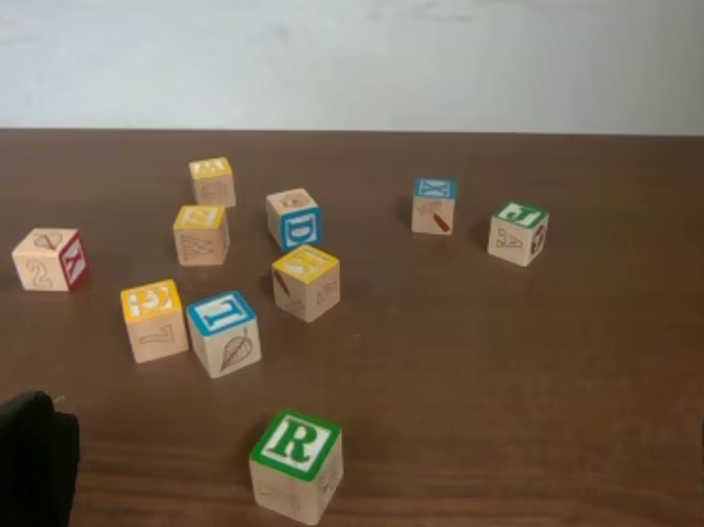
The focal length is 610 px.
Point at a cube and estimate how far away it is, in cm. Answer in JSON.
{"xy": [304, 272], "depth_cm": 36.4}
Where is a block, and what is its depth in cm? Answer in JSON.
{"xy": [297, 461], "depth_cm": 25.1}
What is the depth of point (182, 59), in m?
0.591
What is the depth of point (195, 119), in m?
0.621
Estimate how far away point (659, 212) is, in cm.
48.6
